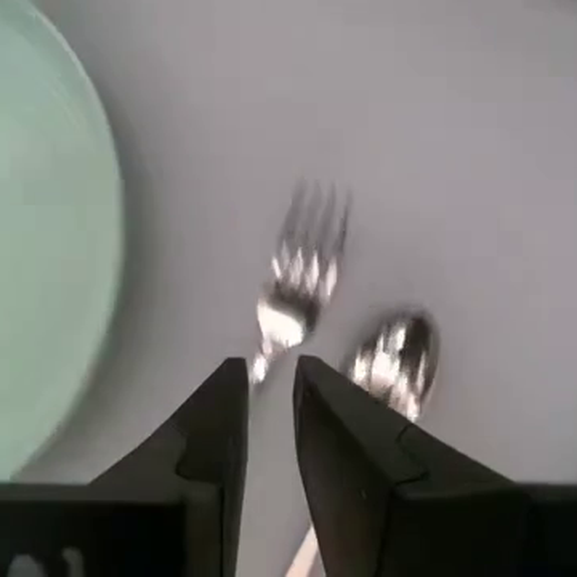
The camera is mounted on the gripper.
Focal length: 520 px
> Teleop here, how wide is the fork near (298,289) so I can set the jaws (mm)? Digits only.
25
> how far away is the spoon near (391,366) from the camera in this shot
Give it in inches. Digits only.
7.8
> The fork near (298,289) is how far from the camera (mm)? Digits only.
210
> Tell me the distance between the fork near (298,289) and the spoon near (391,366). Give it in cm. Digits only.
4.6
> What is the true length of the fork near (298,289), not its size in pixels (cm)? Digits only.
7.3
